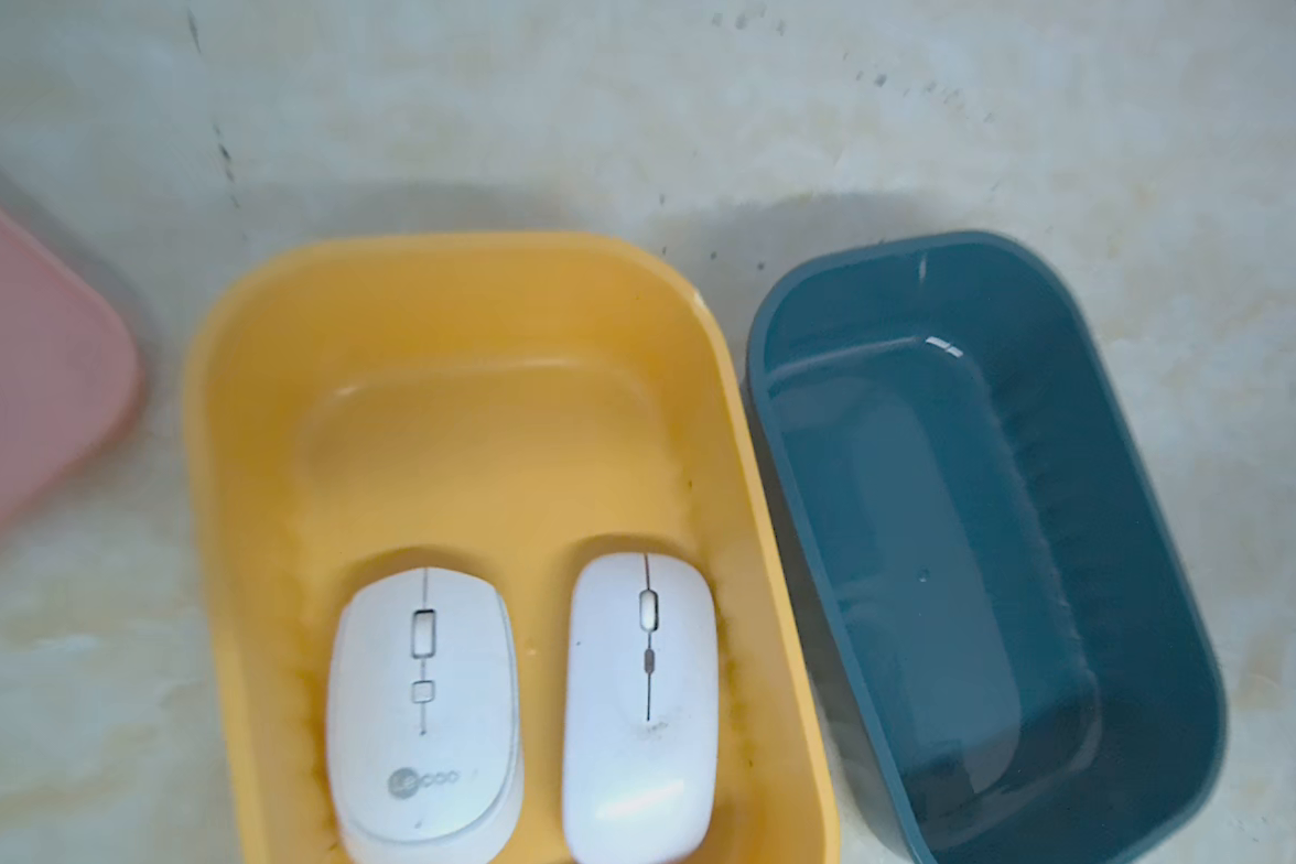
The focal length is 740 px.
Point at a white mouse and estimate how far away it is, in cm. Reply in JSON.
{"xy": [423, 738], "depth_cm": 23.5}
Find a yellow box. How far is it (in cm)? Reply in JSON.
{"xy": [467, 403], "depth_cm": 28.3}
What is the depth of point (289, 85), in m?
0.29
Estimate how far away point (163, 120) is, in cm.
26.9
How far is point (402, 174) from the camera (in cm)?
29.5
